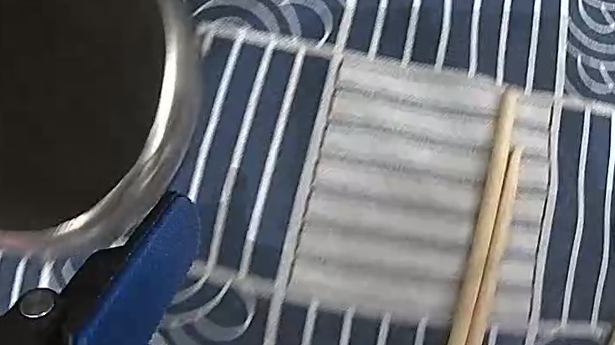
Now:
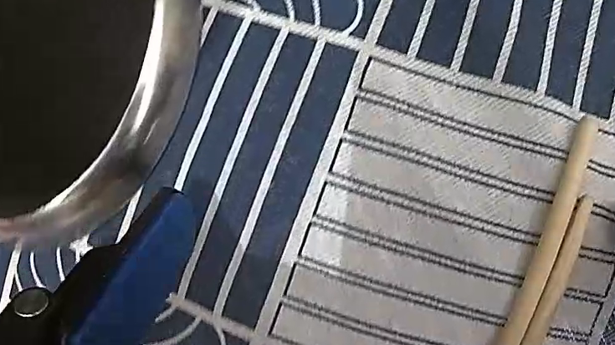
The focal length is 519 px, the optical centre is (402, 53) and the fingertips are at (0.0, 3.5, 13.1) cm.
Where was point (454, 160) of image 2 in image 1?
[413, 131]
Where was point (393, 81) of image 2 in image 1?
[360, 77]
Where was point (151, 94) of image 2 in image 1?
[166, 123]
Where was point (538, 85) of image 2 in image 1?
[469, 69]
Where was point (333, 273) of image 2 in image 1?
[331, 230]
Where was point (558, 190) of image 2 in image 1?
[494, 146]
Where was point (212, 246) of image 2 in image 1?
[231, 218]
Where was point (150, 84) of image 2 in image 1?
[164, 117]
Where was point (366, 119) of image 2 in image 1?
[343, 108]
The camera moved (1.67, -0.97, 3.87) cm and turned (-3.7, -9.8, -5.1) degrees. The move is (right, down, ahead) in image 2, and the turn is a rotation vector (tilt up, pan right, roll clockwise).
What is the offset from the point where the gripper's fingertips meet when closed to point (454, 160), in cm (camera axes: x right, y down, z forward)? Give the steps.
Same point in image 1: (413, 131)
Lens distortion: small
With the camera's turn undone = (413, 131) rotated by (3.7, 9.8, 5.1) degrees = (497, 103)
Disparity in y = 103 − 160 = -57 px
Pixels from centre = 103 − 53 = 50 px
Depth = (focal length × move down − pixels from centre × move ahead) / disparity = (519 × (-0.97) − 50 × 3.87) / (-57) = (-503.43 − 193.5) / (-57) = -696.93 / (-57) = 12.2 cm
Right of the camera = (x − centre x) × depth / focal length = (454 − 402) × 12.2 / 519 = 1.2 cm
Down from the camera = (y − centre y) × depth / focal length = (160 − 53) × 12.2 / 519 = 2.5 cm
From the fingertips = (right, down, depth) − fingertips = (1.2, 2.5, 12.2) − (0.0, 3.5, 13.1) = (1.2, -1.0, -0.9) cm
Would the fingertips close on that exact spot? maybe
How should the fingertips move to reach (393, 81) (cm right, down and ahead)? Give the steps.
Same point in image 1: (360, 77)
Lens distortion: small
With the camera's turn undone = (360, 77) rotated by (3.7, 9.8, 5.1) degrees = (448, 44)
Disparity in x = 448 − 393 = 55 px
Pixels from centre = 448 − 402 = 46 px
Depth = (focal length × move right − pixels from centre × move ahead) / disparity = (519 × 1.67 − 46 × 3.87) / 55 = (866.73 − 178.02) / 55 = 688.71 / 55 = 12.5 cm
Right of the camera = (x − centre x) × depth / focal length = (393 − 402) × 12.5 / 519 = -0.2 cm
Down from the camera = (y − centre y) × depth / focal length = (81 − 53) × 12.5 / 519 = 0.7 cm
From the fingertips = (right, down, depth) − fingertips = (-0.2, 0.7, 12.5) − (0.0, 3.5, 13.1) = (-0.2, -2.8, -0.6) cm
Would the fingertips close on that exact spot? no
